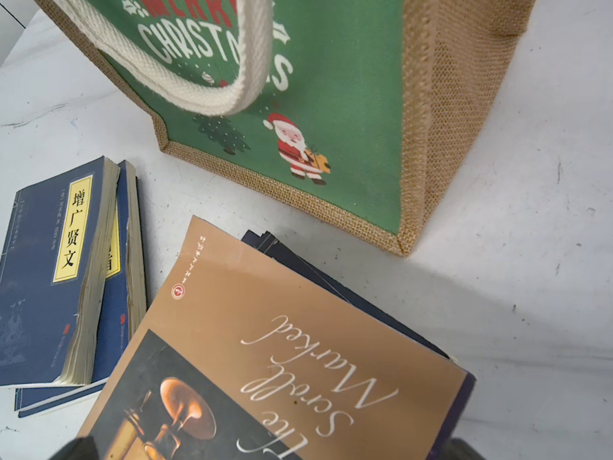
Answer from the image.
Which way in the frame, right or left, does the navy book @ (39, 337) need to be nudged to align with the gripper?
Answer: Right.
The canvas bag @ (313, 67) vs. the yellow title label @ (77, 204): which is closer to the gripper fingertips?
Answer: The canvas bag.
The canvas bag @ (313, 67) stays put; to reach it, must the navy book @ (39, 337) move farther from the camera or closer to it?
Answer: Closer.
